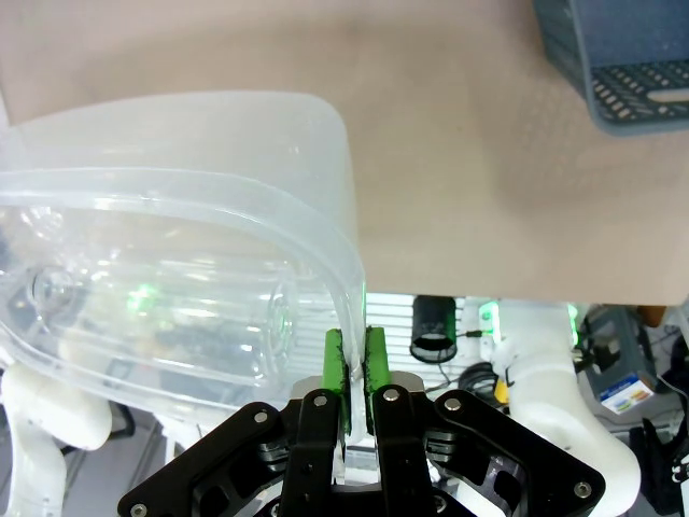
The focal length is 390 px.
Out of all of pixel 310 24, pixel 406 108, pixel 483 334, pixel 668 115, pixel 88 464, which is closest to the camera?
pixel 668 115

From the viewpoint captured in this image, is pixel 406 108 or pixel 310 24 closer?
pixel 310 24

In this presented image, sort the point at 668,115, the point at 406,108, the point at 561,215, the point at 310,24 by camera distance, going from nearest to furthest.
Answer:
the point at 668,115 < the point at 310,24 < the point at 406,108 < the point at 561,215

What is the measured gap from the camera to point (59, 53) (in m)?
0.320

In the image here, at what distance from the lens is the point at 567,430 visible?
0.413 m

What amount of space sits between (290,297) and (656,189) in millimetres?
390

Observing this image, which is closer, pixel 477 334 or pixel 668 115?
pixel 668 115

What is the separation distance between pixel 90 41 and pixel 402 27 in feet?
1.073

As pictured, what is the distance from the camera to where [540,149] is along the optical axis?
32.8 cm

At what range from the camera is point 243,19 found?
0.292 meters

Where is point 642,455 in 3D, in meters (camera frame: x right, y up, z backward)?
(1.879, -1.189, -1.749)

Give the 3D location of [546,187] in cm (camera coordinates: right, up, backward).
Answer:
(20.3, 7.9, -35.3)

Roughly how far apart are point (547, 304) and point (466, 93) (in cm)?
40.3

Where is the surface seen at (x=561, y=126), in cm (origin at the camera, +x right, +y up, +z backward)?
(20.0, 12.9, -30.8)

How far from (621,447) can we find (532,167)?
381mm

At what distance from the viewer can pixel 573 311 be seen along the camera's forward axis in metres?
0.592

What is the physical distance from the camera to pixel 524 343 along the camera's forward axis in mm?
534

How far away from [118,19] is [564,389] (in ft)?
2.267

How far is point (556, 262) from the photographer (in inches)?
16.19

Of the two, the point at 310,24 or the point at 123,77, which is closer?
the point at 310,24

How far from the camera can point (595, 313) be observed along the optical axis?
1594mm

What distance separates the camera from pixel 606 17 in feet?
0.753

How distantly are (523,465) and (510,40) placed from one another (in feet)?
1.041
